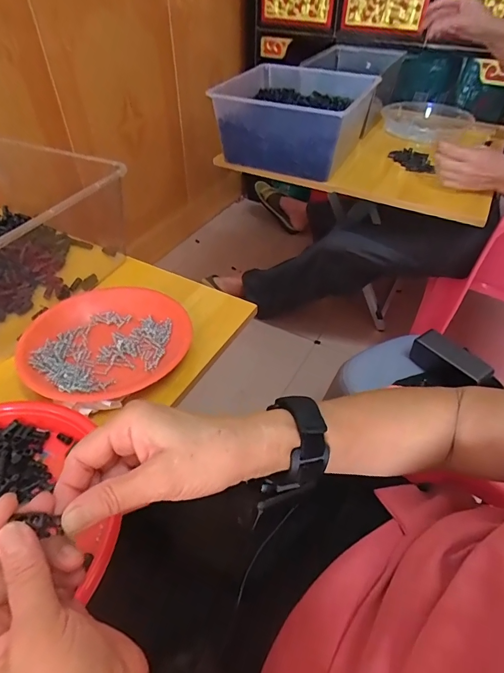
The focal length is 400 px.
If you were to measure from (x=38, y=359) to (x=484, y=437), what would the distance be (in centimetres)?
45.2

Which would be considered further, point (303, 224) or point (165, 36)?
point (303, 224)

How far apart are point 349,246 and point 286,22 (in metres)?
0.93

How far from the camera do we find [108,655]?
198 millimetres

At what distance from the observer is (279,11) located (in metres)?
1.29

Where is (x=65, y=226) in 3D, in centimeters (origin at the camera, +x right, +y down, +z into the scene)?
(-51.2, -30.1, 108.5)

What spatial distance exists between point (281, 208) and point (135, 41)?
0.76 metres

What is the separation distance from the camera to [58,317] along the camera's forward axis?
0.51m

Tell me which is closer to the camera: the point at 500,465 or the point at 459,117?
the point at 500,465

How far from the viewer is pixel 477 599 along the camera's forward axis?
21.4 cm

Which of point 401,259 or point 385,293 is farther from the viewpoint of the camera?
point 385,293

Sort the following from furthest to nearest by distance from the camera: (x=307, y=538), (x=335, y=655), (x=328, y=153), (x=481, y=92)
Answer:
(x=481, y=92) → (x=328, y=153) → (x=307, y=538) → (x=335, y=655)

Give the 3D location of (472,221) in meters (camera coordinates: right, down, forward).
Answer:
(0.424, -0.221, 0.763)

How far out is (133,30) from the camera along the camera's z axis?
1096 mm

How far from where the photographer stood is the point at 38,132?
96.7 cm

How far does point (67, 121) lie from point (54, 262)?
0.60 m

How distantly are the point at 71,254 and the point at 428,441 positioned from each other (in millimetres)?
586

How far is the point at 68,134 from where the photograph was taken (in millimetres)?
1008

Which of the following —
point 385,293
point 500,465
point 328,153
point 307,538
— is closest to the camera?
point 500,465

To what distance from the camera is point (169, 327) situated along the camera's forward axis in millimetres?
507

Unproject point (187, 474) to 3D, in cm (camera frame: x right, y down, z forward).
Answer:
(-3.9, 8.2, 23.6)

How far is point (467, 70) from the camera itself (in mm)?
1353

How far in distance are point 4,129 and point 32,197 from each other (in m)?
0.25
